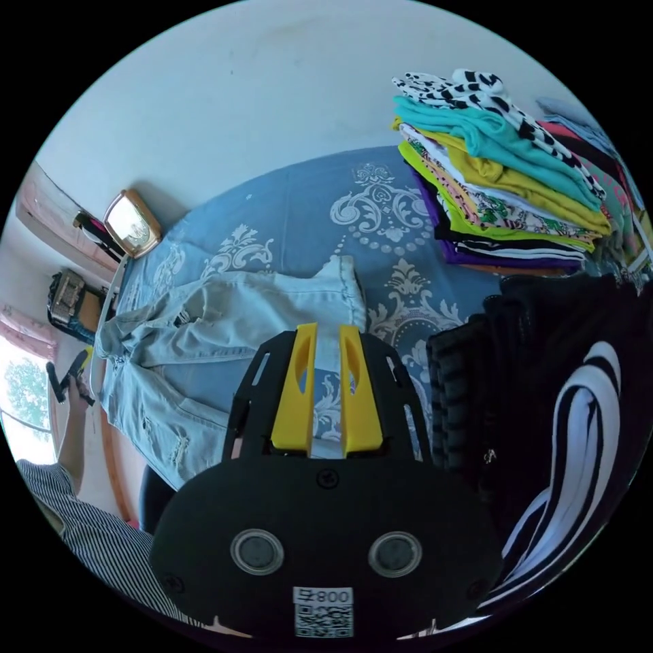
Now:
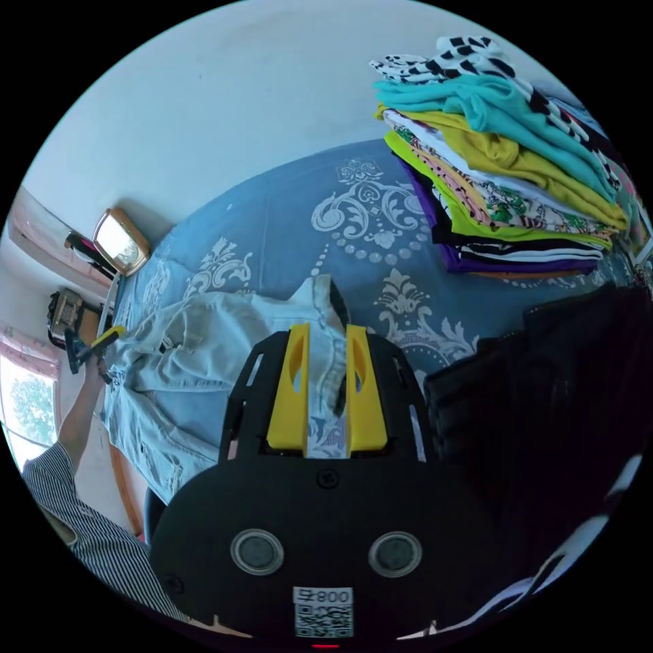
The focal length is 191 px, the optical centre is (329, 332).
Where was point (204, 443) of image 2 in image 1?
[217, 411]
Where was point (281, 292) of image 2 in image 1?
[303, 272]
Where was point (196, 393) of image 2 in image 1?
[213, 363]
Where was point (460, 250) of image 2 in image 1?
[457, 245]
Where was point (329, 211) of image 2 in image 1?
[346, 207]
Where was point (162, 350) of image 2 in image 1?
[178, 324]
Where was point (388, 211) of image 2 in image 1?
[398, 211]
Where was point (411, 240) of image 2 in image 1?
[416, 236]
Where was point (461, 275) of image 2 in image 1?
[457, 266]
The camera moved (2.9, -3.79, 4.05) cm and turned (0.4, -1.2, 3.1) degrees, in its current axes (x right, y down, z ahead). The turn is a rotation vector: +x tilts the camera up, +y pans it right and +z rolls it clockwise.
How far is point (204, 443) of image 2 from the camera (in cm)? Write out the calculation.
In image 1: (217, 411)
Lens distortion: too large to triangulate
Depth ≈ 25.9 cm
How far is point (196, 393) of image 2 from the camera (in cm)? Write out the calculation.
In image 1: (213, 363)
Lens distortion: too large to triangulate
Depth ≈ 29.8 cm
